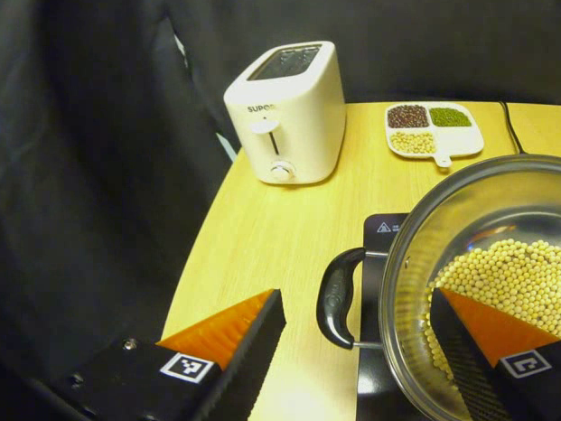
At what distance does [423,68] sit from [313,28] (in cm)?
22.1

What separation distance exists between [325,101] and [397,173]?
153 mm

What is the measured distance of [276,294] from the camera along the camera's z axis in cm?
14.1

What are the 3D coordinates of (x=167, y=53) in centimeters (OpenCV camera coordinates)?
(-24.9, -33.2, 46.8)

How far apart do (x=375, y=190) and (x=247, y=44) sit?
0.397 metres

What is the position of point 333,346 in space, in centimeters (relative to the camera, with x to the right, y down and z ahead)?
(4.3, 15.4, 25.4)

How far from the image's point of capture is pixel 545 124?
33.6 centimetres

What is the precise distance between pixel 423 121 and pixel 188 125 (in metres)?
0.472

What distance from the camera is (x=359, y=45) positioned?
41.6 cm

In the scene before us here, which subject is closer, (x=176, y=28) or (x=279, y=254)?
(x=279, y=254)

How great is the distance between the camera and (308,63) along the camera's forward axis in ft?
1.130

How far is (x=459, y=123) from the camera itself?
38.8cm

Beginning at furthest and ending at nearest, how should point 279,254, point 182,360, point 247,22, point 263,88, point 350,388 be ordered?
point 247,22 → point 279,254 → point 263,88 → point 350,388 → point 182,360

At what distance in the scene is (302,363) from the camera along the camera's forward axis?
0.252 metres

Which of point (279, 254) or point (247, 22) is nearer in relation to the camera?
point (279, 254)

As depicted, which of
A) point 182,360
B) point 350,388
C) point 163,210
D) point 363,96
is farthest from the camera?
point 163,210

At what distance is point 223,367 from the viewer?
85 mm

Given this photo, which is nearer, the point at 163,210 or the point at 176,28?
the point at 176,28

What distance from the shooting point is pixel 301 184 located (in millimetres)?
413

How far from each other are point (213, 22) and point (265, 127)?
339 mm

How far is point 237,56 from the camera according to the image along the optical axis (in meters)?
0.497

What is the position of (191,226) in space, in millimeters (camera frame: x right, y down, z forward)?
(-217, 47, 674)

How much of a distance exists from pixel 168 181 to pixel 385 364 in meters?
0.552
